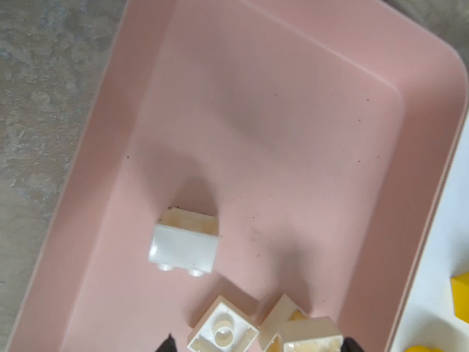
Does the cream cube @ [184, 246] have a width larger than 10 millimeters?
yep
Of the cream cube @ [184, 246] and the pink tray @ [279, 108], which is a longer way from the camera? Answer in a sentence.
The pink tray is more distant.
